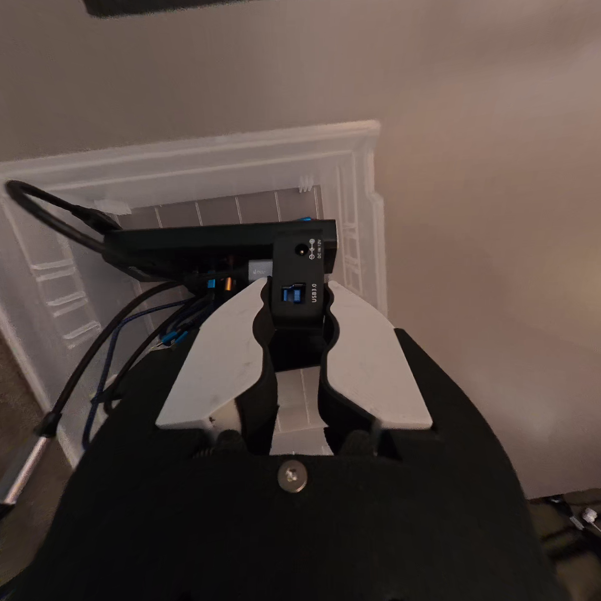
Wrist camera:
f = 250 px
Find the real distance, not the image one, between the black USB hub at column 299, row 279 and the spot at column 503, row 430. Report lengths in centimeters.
around 37.3 centimeters

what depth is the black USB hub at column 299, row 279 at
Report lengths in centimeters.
around 11.4 centimeters

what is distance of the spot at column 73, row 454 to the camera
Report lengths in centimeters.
around 16.3 centimeters

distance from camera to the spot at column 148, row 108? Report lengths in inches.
around 7.7 inches

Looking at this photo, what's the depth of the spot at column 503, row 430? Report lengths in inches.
around 12.6 inches

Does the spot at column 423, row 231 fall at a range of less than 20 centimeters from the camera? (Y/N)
N

